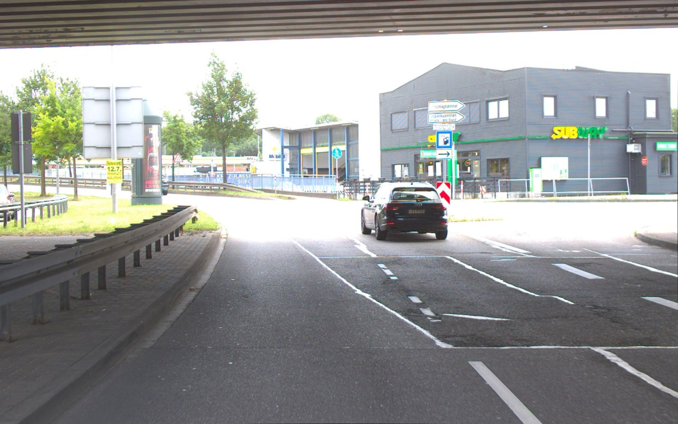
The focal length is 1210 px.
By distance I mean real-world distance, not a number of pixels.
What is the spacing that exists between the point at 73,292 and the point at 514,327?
16.0 ft

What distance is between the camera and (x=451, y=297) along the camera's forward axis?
1682 cm

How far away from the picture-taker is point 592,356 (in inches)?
443

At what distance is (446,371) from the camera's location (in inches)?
400

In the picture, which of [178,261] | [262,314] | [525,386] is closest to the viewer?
[525,386]

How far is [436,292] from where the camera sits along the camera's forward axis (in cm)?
1761

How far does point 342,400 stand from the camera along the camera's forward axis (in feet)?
28.9

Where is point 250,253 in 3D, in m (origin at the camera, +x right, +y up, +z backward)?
(-1.78, -0.94, -25.09)

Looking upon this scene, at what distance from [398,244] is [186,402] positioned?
20083 mm

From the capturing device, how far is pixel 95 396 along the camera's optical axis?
29.2 feet

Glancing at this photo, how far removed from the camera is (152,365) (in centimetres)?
1046

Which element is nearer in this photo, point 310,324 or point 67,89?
point 310,324

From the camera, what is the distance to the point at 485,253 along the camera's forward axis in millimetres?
25545

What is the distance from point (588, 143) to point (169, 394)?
62719 mm

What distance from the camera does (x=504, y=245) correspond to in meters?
28.0

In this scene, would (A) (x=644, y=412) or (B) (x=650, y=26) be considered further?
(B) (x=650, y=26)

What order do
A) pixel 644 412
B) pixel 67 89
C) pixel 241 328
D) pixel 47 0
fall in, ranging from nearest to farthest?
1. pixel 644 412
2. pixel 241 328
3. pixel 47 0
4. pixel 67 89

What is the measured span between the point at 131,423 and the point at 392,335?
201 inches

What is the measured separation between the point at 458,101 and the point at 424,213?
12.5 meters

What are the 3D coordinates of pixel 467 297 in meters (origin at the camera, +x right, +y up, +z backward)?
(1.82, -1.24, -16.80)

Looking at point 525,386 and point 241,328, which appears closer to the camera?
point 525,386

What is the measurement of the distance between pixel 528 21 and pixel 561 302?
42.5ft

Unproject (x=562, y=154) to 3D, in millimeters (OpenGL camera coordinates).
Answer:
(12808, 2973, -68684)
